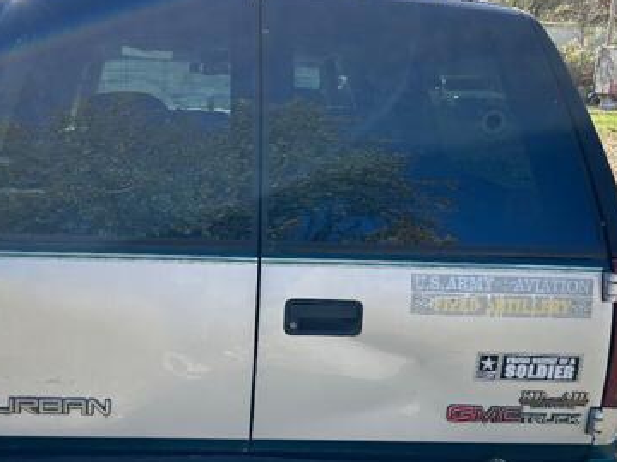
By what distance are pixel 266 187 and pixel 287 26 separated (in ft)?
1.72

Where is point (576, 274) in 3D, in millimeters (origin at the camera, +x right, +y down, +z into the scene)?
(742, 125, 2351)

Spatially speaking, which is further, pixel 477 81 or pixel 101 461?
pixel 477 81

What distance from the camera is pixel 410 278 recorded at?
7.46ft

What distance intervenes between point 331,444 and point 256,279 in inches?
21.2

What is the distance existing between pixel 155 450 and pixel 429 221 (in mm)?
1019

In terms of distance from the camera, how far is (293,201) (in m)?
2.32

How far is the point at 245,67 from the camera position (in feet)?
7.98

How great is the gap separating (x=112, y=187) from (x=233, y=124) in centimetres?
40

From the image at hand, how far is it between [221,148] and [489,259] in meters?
0.82

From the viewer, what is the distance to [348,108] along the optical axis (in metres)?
2.52

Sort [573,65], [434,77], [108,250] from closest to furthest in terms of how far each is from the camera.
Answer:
[108,250] < [434,77] < [573,65]

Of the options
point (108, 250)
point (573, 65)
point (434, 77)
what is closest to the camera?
point (108, 250)

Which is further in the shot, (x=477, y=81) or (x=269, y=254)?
(x=477, y=81)

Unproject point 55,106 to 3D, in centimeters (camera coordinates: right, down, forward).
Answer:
(-75, -37, 240)

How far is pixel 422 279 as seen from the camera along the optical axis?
7.47 feet

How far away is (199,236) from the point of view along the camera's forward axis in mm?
2227

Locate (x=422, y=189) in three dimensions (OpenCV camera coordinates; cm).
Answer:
(33, -12, 242)

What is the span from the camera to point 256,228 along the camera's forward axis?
226cm

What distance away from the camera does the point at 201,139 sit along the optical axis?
2.40m

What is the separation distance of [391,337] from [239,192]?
1.93ft

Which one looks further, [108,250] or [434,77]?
[434,77]

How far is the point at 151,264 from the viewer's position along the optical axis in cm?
217
